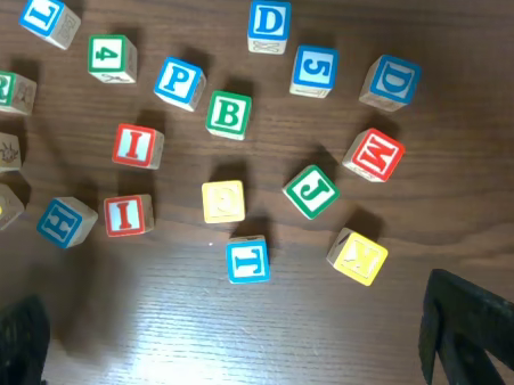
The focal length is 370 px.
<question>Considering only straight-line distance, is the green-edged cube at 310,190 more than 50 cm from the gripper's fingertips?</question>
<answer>nope</answer>
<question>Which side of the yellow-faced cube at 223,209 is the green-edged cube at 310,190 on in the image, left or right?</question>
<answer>right</answer>
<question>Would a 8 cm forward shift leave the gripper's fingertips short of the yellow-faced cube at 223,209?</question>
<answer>yep</answer>
